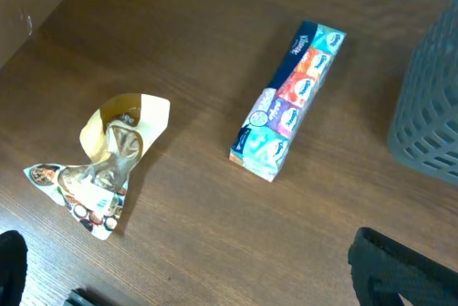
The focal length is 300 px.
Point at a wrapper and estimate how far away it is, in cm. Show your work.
Pixel: (87, 187)
Edge pixels: (63, 206), (156, 96)
Apparent span = sqrt((156 - 63)**2 + (206 - 96)**2) = 144 px
Actual span ~ 20.1 cm
Depth = focal length * actual span / apparent span = 300 * 20.1 / 144 = 41.9 cm
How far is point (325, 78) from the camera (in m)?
0.504
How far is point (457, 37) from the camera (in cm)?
31.9
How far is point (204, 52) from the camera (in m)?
0.536
